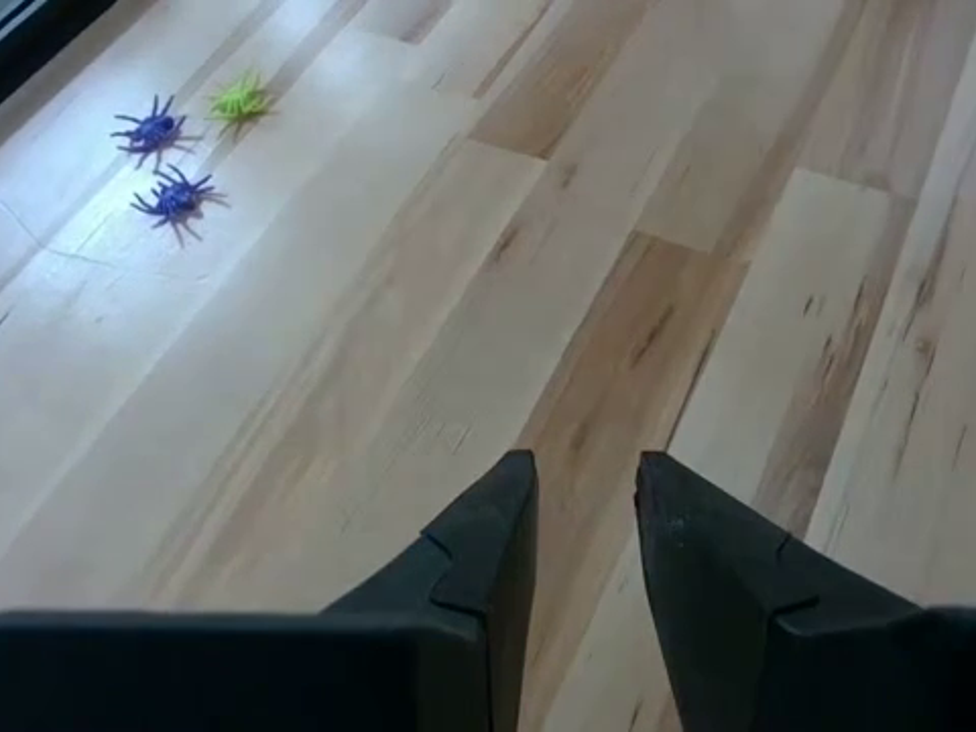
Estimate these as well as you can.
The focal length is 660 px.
Q: If the gripper closed right now aiming at the purple spider at [155, 133], on which side of the gripper, from the camera's view, would the purple spider at [155, 133] be left behind, left or right?
A: left B: right
A: A
Q: Ignoring the half of the frame that the yellow-green spider at [240, 102] is missing from, which half remains to look at, right or left?
A: left B: right
A: A
Q: Would a rule saying the gripper must be to the right of the yellow-green spider at [240, 102], in the camera's view, be satisfied?
A: no B: yes
A: B
